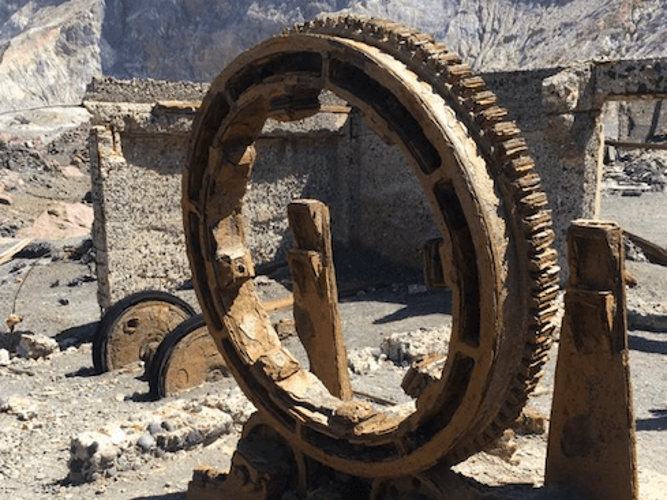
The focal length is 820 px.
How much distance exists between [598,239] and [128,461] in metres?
3.76

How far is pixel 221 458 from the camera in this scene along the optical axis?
611 centimetres

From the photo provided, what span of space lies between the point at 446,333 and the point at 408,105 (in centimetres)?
542

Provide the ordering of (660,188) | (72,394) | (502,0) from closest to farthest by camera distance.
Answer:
(72,394) → (660,188) → (502,0)

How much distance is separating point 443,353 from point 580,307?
3.71m

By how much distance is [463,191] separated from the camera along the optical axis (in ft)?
11.3

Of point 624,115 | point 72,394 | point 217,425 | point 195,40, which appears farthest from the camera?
point 195,40

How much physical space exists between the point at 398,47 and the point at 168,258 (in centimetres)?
745

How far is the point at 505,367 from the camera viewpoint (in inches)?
139

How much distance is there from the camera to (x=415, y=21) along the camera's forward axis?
48.0 m

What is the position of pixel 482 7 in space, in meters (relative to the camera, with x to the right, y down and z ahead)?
(8.45, -13.80, 47.07)

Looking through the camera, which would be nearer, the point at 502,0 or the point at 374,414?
the point at 374,414

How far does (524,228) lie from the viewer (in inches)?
137

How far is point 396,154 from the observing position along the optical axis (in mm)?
11931

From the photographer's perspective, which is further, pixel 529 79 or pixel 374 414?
pixel 529 79

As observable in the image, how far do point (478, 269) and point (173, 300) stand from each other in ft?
19.9

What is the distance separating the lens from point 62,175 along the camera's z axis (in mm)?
24159

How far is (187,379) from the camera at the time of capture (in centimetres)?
788

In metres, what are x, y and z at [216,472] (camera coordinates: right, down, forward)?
(-0.71, 1.35, 4.95)

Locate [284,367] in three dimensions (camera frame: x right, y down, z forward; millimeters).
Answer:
(-288, 687, 4789)

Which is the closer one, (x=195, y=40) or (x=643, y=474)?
(x=643, y=474)

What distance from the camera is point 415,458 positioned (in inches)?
155

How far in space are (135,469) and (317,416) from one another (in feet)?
6.90
